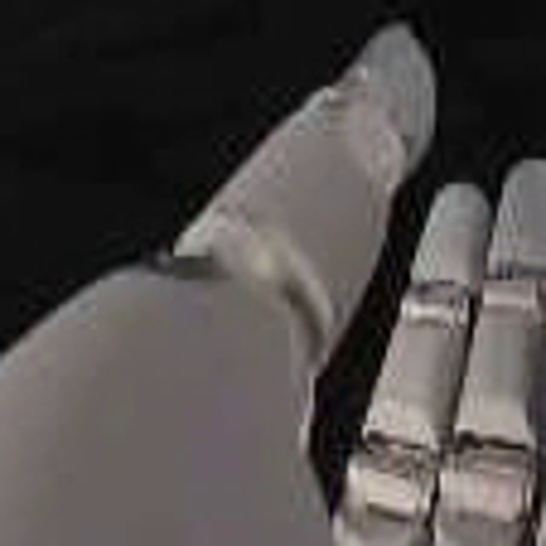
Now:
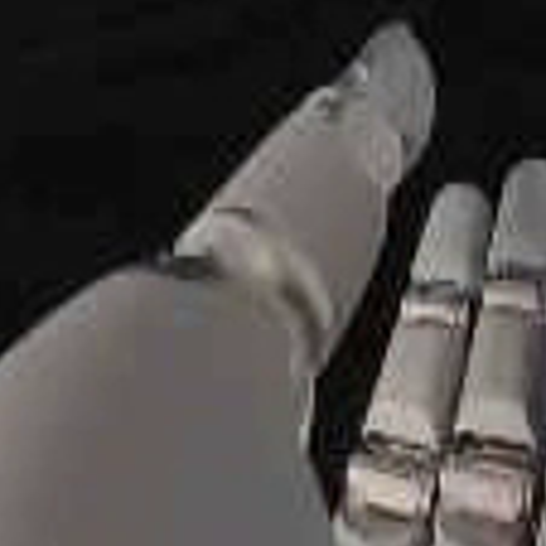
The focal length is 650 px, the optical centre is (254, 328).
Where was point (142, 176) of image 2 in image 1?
[147, 155]
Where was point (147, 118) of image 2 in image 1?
[150, 98]
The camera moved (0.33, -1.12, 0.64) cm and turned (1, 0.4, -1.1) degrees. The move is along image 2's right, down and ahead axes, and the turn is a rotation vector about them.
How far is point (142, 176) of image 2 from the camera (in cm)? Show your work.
Same point in image 1: (147, 155)
Lens distortion: too large to triangulate
Estimated depth: about 88.8 cm
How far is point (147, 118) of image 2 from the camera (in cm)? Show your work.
Same point in image 1: (150, 98)
Lens distortion: too large to triangulate
Estimated depth: about 92.2 cm
